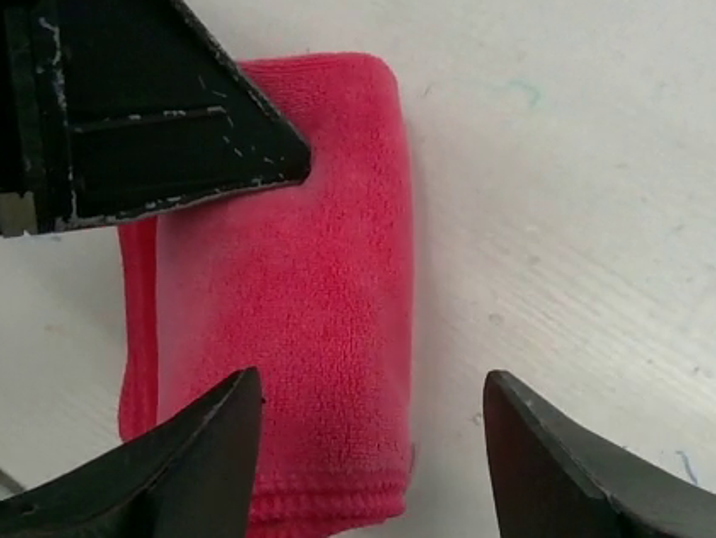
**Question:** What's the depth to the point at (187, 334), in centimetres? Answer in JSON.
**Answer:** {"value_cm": 19.1}

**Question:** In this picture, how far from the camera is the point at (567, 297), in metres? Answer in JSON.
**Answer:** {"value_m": 0.234}

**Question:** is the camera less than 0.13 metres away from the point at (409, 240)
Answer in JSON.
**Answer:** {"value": false}

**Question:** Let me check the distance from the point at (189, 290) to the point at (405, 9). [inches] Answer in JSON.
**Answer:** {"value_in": 5.7}

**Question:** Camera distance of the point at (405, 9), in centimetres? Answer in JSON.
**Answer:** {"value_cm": 26.5}

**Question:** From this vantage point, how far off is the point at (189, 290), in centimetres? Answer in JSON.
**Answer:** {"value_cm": 19.5}

